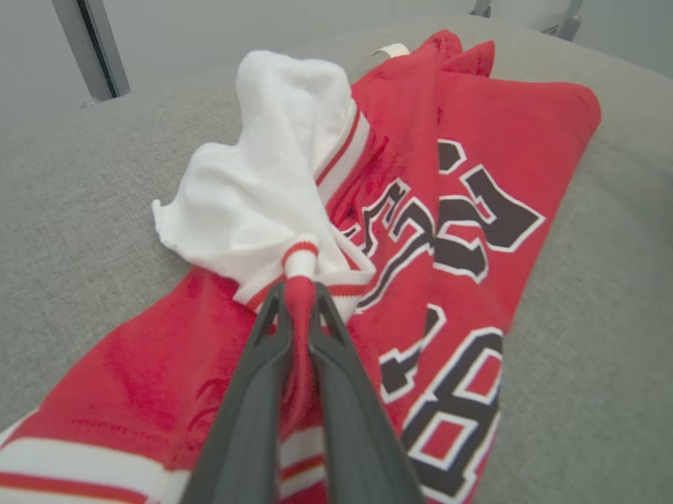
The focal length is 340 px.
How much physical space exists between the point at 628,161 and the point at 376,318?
0.857 feet

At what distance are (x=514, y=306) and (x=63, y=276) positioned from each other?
0.20 meters

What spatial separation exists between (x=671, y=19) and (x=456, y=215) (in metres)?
1.17

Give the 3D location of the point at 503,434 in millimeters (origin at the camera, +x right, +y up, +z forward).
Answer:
(61, -67, 125)

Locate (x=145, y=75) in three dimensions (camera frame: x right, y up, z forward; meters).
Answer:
(-0.315, 0.293, 0.546)

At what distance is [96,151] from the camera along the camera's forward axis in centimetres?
21.2

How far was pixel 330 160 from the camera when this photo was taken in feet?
0.50

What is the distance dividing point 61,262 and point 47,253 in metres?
0.01

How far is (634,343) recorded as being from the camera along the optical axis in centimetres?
16.1

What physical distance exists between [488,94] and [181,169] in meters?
0.20

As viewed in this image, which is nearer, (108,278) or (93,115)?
(108,278)

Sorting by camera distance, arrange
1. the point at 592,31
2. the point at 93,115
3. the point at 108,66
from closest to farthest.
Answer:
the point at 93,115 < the point at 108,66 < the point at 592,31

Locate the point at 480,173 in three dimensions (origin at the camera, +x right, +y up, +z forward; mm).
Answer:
(75, 41, 186)

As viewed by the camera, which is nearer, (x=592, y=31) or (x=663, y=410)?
(x=663, y=410)

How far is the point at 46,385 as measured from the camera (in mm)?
110

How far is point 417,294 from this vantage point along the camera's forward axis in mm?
126

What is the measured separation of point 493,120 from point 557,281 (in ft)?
0.34

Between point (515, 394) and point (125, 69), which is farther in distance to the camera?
point (125, 69)

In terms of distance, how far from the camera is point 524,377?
0.459 feet

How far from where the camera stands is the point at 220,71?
0.32m

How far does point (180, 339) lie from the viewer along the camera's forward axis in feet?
0.39

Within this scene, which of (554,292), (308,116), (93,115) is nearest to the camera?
(308,116)

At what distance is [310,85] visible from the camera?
14.5cm
